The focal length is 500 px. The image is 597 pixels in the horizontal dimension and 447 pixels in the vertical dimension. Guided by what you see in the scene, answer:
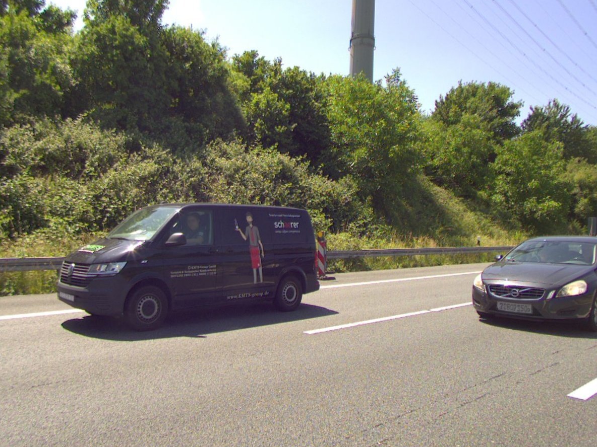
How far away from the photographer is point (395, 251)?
22.2 m

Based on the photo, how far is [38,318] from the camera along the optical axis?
7783 millimetres

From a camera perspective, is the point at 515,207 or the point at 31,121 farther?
the point at 515,207

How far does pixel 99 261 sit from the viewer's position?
7.15 meters

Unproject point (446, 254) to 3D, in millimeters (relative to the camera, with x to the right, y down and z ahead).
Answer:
(7183, 1480, 25578)

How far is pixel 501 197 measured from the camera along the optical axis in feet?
144

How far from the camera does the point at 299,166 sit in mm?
26357

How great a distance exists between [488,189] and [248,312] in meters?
40.0

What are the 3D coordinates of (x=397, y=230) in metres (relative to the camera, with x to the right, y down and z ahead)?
(5.57, 0.42, 29.39)

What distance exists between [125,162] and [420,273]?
12.5m

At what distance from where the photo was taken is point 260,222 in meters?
8.95

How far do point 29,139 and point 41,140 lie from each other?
0.71 m

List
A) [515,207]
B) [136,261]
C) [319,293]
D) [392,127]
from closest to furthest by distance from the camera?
[136,261] → [319,293] → [392,127] → [515,207]

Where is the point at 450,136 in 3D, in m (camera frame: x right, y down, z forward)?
(12.10, -6.74, 42.10)

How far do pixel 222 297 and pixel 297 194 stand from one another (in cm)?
1592

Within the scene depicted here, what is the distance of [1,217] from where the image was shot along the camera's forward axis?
46.3 ft

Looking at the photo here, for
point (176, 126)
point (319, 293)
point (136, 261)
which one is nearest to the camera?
point (136, 261)

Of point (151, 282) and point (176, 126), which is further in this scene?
point (176, 126)

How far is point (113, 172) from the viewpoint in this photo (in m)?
17.5

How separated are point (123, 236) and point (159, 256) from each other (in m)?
0.96

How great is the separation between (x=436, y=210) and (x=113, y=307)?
98.6ft

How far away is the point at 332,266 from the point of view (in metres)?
18.5

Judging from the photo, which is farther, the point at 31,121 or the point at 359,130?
the point at 359,130
